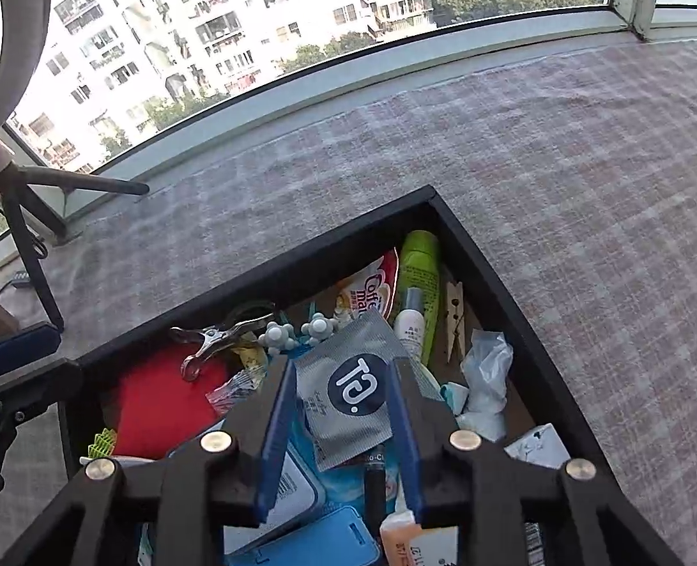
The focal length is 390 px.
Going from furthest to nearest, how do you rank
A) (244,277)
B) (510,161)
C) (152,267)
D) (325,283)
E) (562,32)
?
(562,32), (152,267), (510,161), (325,283), (244,277)

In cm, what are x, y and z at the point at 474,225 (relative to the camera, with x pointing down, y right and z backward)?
(-4.6, 10.2, -30.5)

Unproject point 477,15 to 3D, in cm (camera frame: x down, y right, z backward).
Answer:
(-33.4, 16.6, -39.3)

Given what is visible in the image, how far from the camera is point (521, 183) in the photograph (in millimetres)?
314

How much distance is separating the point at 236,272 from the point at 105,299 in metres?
0.157

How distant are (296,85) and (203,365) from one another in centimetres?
32.3

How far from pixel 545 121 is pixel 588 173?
0.250 feet

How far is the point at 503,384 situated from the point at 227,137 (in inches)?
14.78

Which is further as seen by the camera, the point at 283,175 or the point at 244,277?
the point at 283,175

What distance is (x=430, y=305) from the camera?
0.259 metres

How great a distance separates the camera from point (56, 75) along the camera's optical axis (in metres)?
0.294

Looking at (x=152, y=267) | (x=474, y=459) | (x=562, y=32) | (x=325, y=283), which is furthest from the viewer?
(x=562, y=32)

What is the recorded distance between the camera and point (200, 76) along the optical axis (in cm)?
37.3

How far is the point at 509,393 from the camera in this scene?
0.233 metres

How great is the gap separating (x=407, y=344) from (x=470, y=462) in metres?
0.158

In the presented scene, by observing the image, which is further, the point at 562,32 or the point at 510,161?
the point at 562,32

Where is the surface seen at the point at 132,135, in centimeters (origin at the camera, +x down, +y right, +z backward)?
(-17.7, -26.2, -40.1)

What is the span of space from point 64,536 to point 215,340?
8.31 inches

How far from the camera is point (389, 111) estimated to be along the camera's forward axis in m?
0.384

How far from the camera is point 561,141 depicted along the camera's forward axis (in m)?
0.325

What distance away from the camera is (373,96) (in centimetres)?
39.9

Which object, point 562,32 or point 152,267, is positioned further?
point 562,32

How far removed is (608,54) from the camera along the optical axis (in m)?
0.373
